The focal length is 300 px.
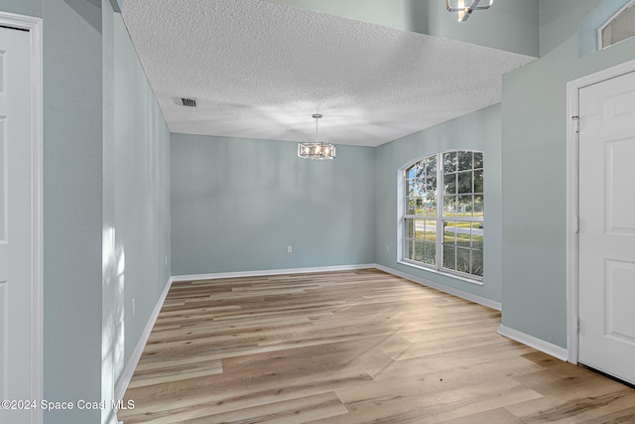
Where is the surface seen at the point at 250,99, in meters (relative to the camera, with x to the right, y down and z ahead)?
(-0.78, -1.31, 3.55)

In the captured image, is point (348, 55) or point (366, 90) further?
point (366, 90)

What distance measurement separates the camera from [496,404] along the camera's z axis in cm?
187

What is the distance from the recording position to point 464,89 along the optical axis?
330cm

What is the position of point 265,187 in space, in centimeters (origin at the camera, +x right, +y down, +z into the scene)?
(-97, -46, 563)

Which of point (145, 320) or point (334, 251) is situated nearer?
point (145, 320)

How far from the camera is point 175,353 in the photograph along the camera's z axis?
8.30 feet

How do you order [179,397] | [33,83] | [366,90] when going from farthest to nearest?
[366,90], [179,397], [33,83]

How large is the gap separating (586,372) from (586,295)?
0.56 m

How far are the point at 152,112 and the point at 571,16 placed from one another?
12.8 ft

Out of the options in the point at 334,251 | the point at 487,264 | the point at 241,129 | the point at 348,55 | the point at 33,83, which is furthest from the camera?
the point at 334,251

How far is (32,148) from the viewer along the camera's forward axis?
4.67ft

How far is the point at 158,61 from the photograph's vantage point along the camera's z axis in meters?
2.60

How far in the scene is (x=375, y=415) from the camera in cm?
176

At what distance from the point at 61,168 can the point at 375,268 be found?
5514 millimetres

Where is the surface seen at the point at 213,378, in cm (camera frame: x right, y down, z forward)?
(-74, 118, 215)

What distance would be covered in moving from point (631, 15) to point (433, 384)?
299 cm

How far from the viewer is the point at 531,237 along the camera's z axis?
106 inches

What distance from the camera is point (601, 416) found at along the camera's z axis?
5.76ft

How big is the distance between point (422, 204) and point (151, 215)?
4.15m

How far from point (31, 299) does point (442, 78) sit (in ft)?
11.5

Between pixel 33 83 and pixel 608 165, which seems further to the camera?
pixel 608 165

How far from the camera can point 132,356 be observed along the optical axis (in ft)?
7.46
